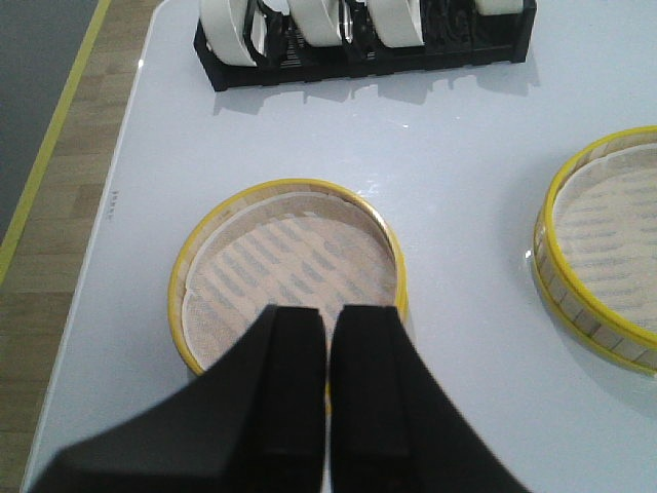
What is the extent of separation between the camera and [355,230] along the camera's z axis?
0.505 m

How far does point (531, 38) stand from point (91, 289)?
60.2cm

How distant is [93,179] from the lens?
5.599 feet

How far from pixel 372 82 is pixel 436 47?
8.8cm

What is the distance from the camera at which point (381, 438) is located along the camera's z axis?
0.236 ft

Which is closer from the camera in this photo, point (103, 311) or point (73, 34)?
point (103, 311)

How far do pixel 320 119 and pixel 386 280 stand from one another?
24.9cm

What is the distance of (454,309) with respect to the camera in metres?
0.480

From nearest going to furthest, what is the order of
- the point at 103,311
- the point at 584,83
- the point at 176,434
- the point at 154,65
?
the point at 176,434 → the point at 103,311 → the point at 584,83 → the point at 154,65

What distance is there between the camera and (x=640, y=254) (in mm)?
445

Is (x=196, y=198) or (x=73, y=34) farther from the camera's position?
(x=73, y=34)

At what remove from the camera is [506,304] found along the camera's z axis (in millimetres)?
474

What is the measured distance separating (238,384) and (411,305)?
425 mm

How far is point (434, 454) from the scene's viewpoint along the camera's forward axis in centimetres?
6.9

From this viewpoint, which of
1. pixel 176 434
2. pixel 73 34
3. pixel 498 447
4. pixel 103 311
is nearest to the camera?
pixel 176 434

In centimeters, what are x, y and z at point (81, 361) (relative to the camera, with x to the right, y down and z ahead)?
(-25.0, 13.9, 51.2)

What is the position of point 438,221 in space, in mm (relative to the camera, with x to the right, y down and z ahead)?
(115, -2, 530)

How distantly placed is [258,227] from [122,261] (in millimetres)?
163

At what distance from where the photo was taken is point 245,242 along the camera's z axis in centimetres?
52.6

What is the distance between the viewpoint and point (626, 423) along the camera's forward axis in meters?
0.410

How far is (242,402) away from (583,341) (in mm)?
442

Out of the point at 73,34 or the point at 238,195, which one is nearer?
the point at 238,195

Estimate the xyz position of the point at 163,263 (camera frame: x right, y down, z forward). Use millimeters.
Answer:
(-183, 44, 558)
